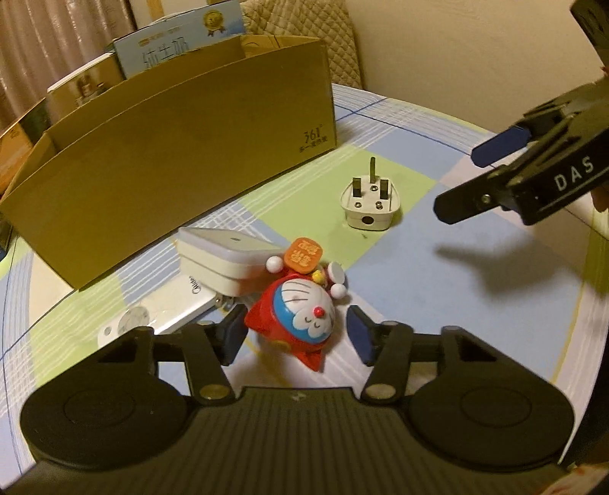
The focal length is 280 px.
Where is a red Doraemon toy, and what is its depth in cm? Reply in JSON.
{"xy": [295, 313], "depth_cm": 13.7}
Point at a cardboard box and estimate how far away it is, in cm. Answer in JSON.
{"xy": [219, 119], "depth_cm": 21.7}
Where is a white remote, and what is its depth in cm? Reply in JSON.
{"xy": [180, 299], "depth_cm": 19.0}
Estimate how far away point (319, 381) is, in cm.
15.2
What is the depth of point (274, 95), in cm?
23.0
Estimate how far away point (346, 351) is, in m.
0.16
